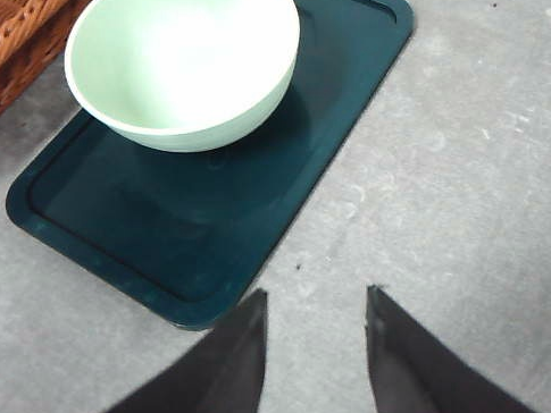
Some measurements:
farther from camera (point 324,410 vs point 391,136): point 391,136
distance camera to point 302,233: 30cm
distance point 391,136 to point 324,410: 17cm
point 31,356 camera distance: 29cm
